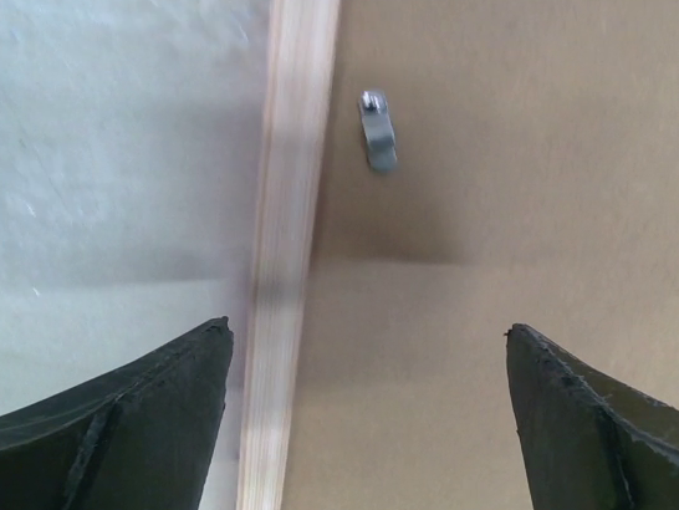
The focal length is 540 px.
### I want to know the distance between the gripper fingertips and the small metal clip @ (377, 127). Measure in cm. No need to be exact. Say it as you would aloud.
six centimetres

